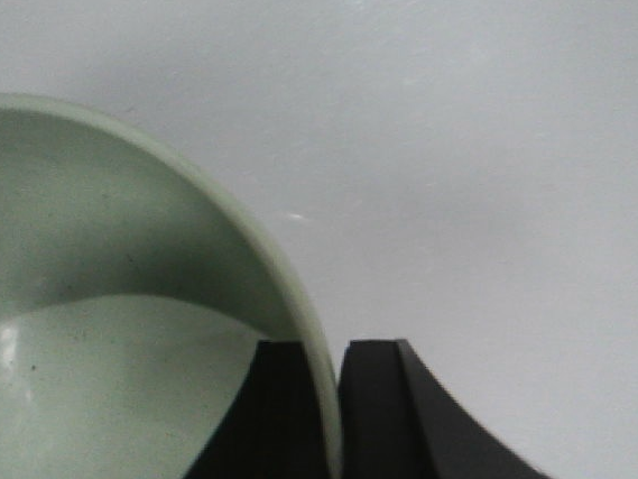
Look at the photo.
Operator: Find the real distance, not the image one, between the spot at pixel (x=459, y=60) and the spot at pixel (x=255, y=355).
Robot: about 16.8 centimeters
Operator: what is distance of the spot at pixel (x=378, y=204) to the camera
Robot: about 22.7 centimeters
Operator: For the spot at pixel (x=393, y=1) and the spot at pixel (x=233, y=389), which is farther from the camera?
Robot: the spot at pixel (x=393, y=1)
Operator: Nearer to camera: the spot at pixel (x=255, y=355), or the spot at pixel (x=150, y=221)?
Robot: the spot at pixel (x=255, y=355)
